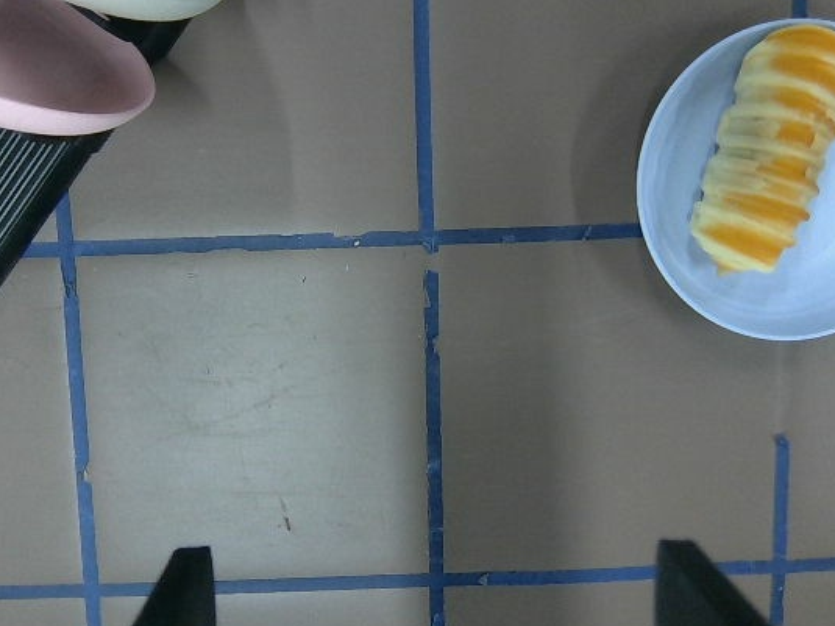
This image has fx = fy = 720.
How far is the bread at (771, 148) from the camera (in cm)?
42.3
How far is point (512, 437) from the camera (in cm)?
49.8
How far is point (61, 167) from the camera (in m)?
0.46
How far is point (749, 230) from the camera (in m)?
0.44
